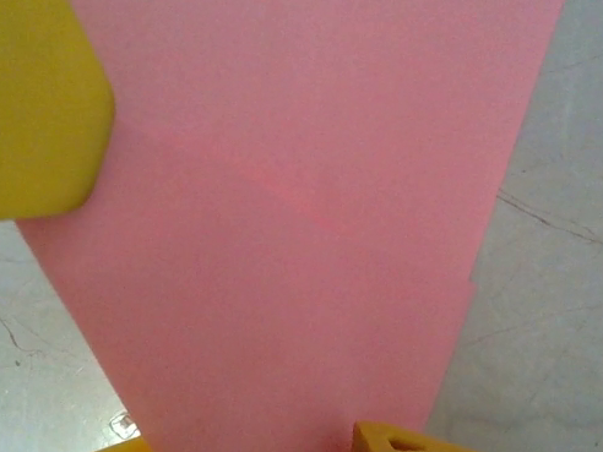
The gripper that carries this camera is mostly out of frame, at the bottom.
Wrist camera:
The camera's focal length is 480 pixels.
What is the fingertip distance to the paper at x=304, y=222?
Answer: 44 millimetres, roughly.
